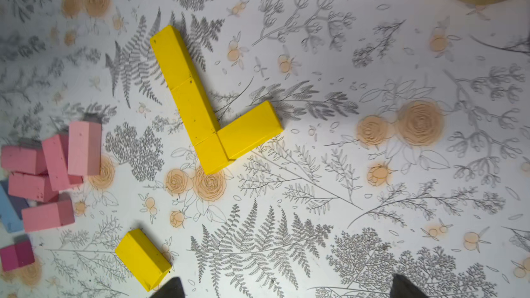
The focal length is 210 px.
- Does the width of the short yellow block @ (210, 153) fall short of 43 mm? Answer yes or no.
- Yes
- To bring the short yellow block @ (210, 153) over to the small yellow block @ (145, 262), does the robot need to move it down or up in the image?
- Down
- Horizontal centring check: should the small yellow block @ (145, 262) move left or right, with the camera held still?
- Right
